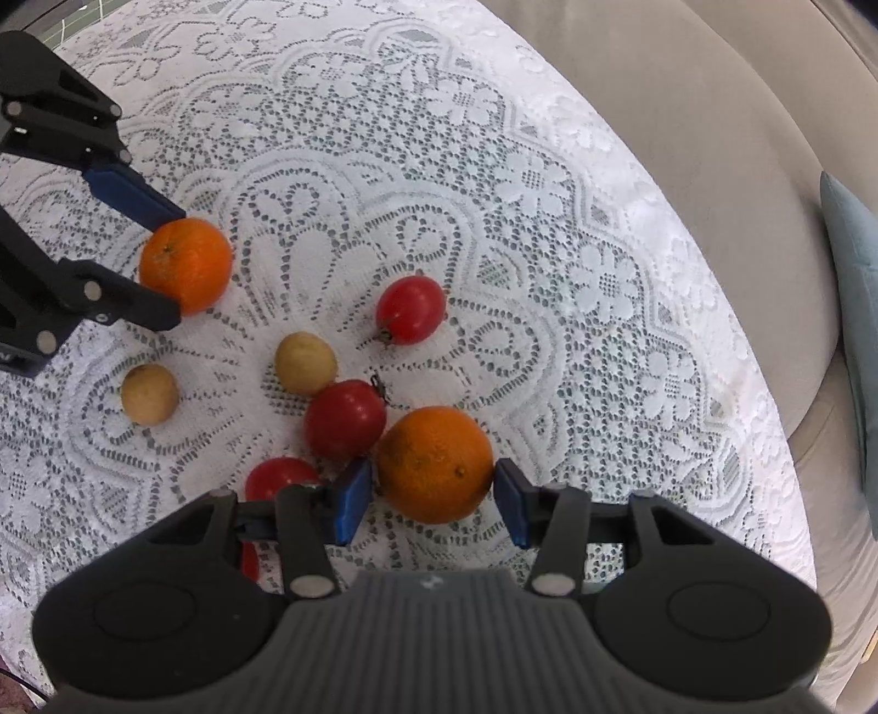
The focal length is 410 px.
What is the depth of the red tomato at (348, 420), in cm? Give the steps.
Actual span: about 3.4 cm
Edges: (304, 432), (386, 411)
Span in the image = sqrt((386 - 304)^2 + (432 - 411)^2) = 85 px
Depth = focal length * actual span / span in the image = 410 * 3.4 / 85 = 16.4 cm
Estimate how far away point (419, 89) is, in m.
0.23
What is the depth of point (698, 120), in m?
0.30
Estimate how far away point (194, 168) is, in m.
0.18
